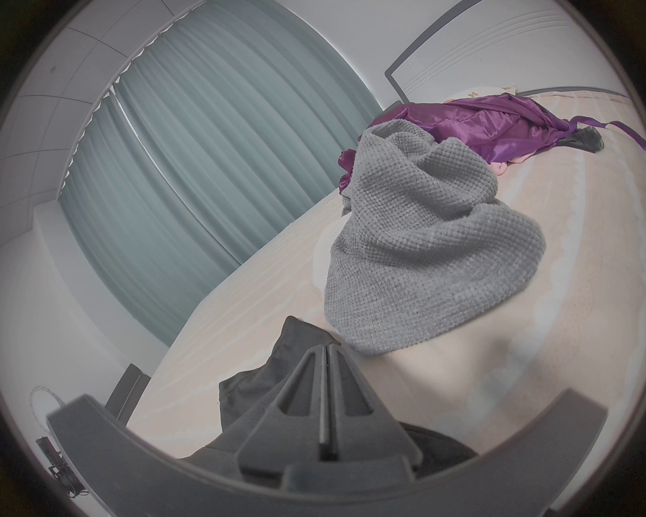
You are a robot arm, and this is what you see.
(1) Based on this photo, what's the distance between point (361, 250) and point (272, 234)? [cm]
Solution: around 128.7 cm
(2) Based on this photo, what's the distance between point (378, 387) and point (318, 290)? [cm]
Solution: around 14.2 cm
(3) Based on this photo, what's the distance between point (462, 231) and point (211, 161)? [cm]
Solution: around 150.8 cm
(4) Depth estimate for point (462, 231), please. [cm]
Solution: around 7.2 cm
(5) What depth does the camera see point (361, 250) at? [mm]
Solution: around 121 mm
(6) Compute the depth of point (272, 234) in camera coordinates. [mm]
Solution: around 1325 mm
